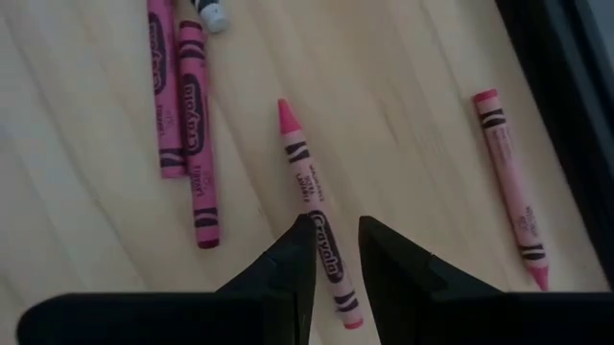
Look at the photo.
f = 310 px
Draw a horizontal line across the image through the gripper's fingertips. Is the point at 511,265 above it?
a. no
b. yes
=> a
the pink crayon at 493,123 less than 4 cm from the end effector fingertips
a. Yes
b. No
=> b
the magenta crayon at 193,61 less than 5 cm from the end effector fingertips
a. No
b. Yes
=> a
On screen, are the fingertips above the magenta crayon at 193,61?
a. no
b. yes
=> a
